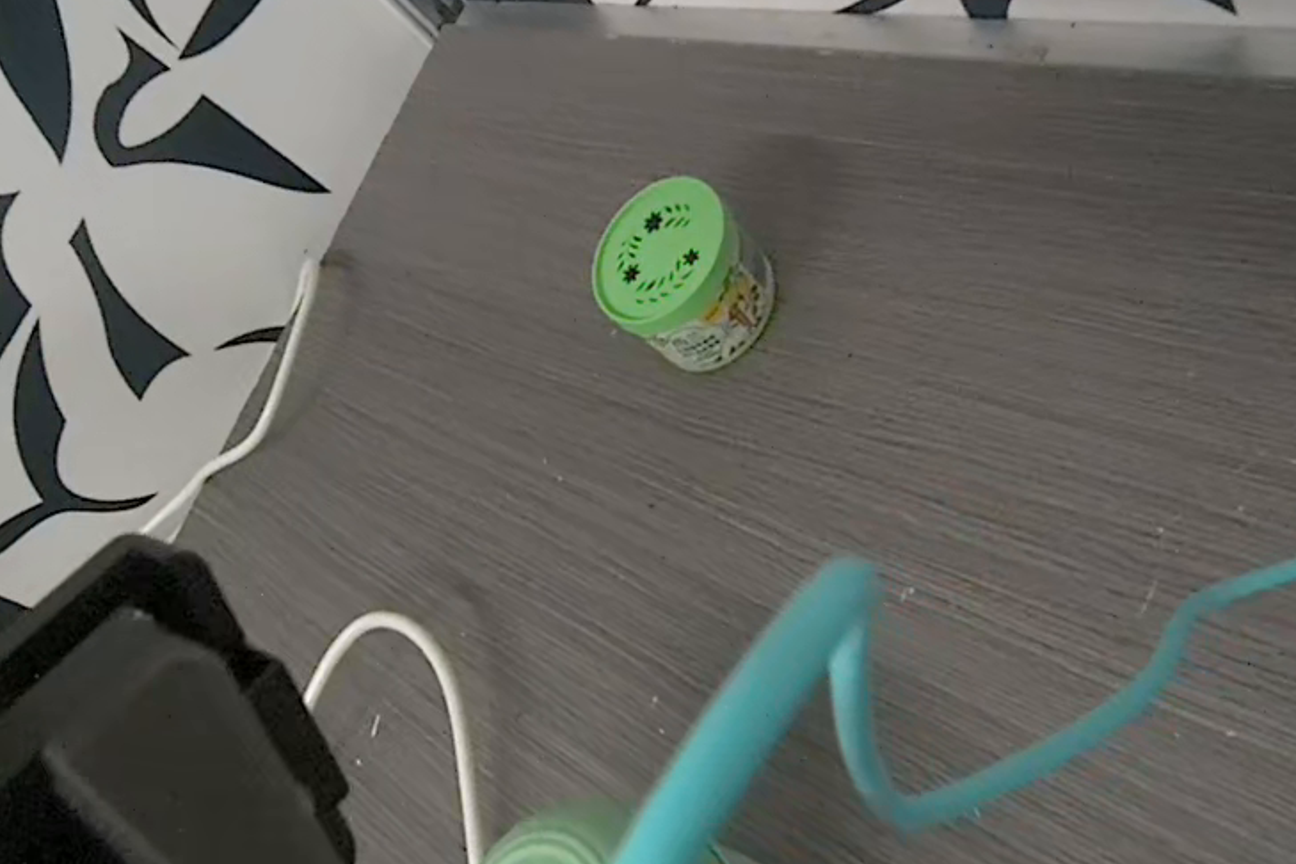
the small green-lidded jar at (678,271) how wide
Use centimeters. 8.0 cm.
